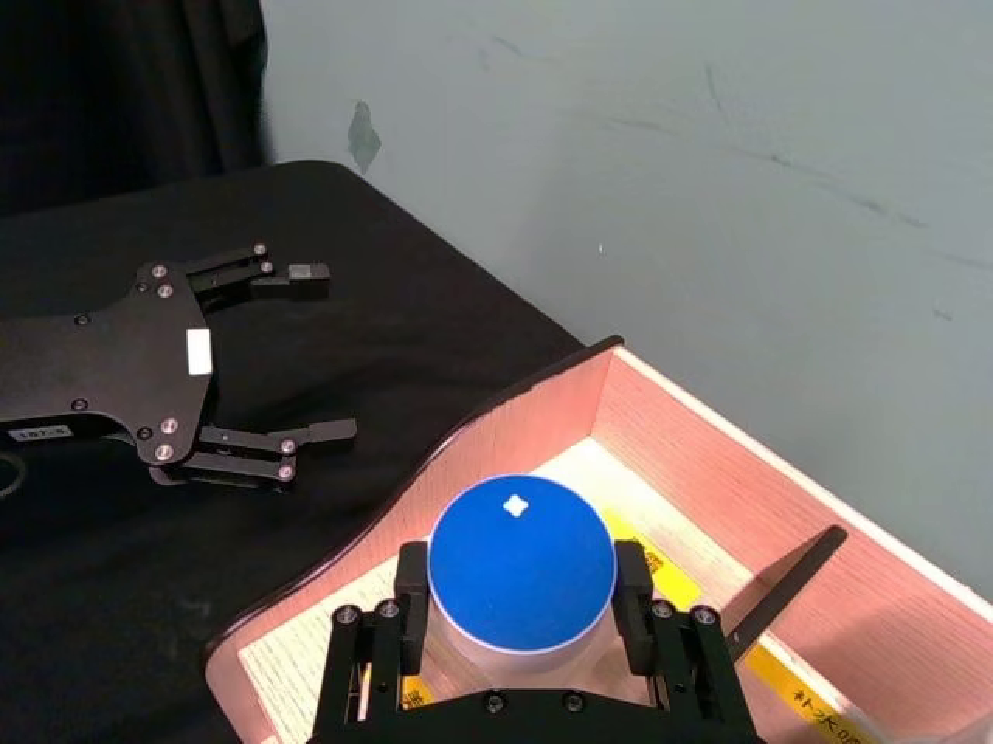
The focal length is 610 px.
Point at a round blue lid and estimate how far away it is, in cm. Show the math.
Pixel: (522, 561)
Edge pixels: (429, 564), (615, 564)
Size in the image = 615 - 429 = 186 px
Real size: about 4.5 cm
Depth = focal length * real size / size in the image = 610 * 4.5 / 186 = 14.8 cm
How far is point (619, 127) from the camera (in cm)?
38.7
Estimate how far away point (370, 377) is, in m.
0.435
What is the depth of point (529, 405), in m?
0.238
